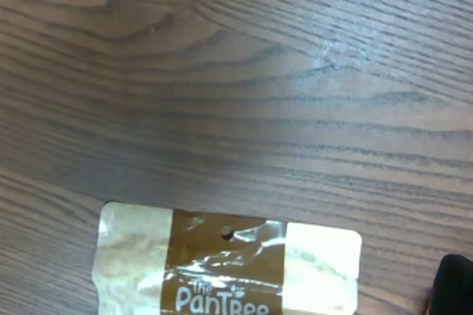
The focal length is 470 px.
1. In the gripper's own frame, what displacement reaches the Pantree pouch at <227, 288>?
right by 30 mm, down by 137 mm, forward by 129 mm
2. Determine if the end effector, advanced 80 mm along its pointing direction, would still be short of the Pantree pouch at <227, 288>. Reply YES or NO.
YES
